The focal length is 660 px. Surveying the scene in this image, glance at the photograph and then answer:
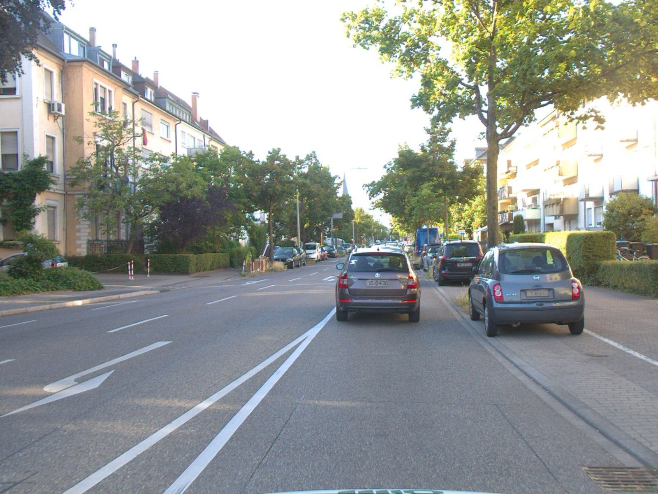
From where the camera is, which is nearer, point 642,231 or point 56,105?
point 642,231

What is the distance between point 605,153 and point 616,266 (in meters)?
26.1

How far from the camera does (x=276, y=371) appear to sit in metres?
8.20

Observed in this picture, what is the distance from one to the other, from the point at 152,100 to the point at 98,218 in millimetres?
18166

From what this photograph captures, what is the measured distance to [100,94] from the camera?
4171 centimetres

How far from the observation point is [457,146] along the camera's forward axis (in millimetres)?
31362

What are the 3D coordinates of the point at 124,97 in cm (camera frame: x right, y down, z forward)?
(-1417, -988, 4671)

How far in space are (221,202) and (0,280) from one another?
54.4ft

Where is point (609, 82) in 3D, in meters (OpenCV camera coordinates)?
(6.31, -3.52, 14.69)

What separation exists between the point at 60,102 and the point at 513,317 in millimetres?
34914

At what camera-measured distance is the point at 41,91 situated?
121 ft

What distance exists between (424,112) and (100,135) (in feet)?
89.1

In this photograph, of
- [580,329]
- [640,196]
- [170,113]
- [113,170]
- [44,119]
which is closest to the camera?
[580,329]

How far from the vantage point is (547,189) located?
195ft

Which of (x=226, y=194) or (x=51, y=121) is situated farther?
(x=226, y=194)

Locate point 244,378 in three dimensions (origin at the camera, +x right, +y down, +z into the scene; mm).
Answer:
(-980, 1449, 7733)

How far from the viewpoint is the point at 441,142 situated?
32.1 metres

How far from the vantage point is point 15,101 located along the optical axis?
35.8 meters

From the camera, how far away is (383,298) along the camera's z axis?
12.5 m

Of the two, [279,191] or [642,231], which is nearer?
[642,231]

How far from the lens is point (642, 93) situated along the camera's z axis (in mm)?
15033

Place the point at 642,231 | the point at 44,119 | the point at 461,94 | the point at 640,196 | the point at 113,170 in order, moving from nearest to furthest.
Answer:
the point at 461,94 < the point at 642,231 < the point at 640,196 < the point at 44,119 < the point at 113,170

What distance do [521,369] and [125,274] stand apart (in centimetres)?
3313
